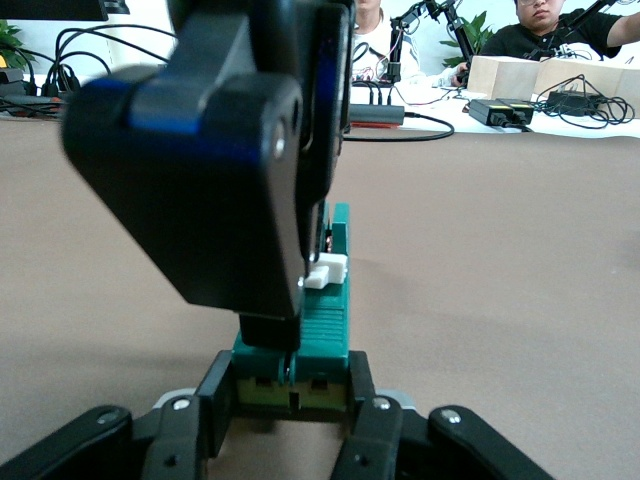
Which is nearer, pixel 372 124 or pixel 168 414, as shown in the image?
pixel 168 414

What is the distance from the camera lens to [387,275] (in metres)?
0.241

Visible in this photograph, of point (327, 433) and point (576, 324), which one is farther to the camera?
point (576, 324)

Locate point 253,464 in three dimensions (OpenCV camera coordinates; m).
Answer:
(-0.024, 0.077, 0.134)

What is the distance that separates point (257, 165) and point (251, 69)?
2.5 centimetres

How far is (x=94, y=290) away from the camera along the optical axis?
222 millimetres

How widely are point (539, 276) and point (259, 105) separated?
0.770ft

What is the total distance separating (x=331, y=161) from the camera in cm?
9.9

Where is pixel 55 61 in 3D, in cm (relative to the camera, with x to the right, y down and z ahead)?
(-49.7, -34.0, 71.5)

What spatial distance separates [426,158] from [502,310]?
0.292 m

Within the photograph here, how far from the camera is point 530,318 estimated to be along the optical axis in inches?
8.10

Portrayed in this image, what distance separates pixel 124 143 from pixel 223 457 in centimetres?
11.7

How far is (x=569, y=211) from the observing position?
13.14 inches

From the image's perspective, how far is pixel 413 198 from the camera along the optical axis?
1.164ft

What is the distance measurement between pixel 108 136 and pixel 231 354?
0.321ft

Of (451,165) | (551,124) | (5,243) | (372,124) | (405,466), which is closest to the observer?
(405,466)

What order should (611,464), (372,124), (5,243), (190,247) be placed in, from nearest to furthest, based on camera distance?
(190,247) → (611,464) → (5,243) → (372,124)

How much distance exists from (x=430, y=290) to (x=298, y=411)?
112mm

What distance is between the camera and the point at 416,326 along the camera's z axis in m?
0.200

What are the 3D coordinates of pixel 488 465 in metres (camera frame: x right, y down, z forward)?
(0.039, 0.051, 0.089)

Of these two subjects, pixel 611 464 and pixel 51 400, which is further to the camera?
pixel 51 400

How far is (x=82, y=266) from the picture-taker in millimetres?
245

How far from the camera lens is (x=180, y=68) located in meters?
0.068
